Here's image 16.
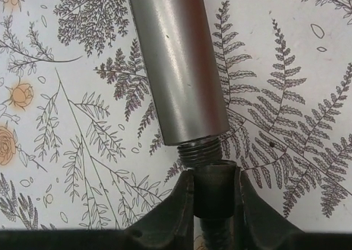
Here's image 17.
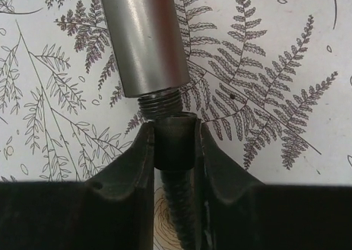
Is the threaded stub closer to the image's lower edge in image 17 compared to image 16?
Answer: No
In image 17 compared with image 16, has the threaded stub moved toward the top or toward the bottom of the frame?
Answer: Toward the top
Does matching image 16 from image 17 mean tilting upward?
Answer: Yes
